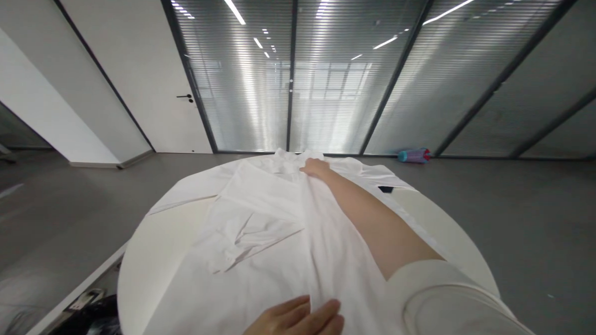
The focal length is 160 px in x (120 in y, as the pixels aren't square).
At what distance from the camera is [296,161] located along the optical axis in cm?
67.2

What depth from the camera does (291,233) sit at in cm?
34.5

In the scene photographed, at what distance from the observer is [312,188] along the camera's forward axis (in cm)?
46.1

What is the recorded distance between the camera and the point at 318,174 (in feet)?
1.568

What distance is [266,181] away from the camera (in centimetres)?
51.9

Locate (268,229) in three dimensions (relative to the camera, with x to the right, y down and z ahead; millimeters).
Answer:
(-67, 187, 351)

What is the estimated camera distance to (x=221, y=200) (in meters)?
0.429

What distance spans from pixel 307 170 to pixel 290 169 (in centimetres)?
9.7

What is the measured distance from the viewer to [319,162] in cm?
51.8

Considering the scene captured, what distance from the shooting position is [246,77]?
10.530 ft

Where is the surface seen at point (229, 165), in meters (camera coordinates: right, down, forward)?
(-0.271, -0.009, 0.600)

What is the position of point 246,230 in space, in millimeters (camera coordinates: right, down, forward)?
(-116, 189, 343)

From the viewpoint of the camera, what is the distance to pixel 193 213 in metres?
0.386
